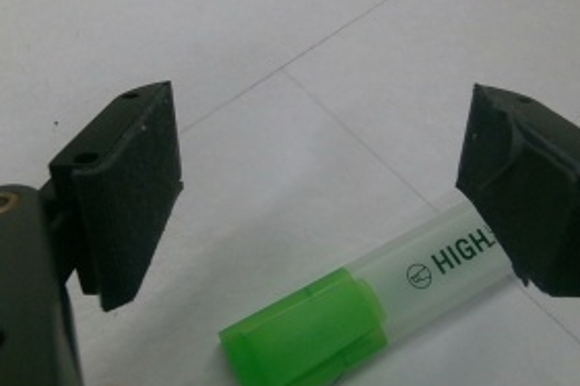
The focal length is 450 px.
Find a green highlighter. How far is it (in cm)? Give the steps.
Location: (304, 339)
Edge pixels: (344, 267), (385, 343)
Size in the image = sqrt((385 - 344)**2 + (343 - 267)**2) = 86 px
Physical size ~ 2.3 cm
Depth = focal length * physical size / size in the image = 450 * 2.3 / 86 = 12.0 cm
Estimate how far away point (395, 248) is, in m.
0.136
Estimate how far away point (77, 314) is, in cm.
13.2
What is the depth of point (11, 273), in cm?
6.2
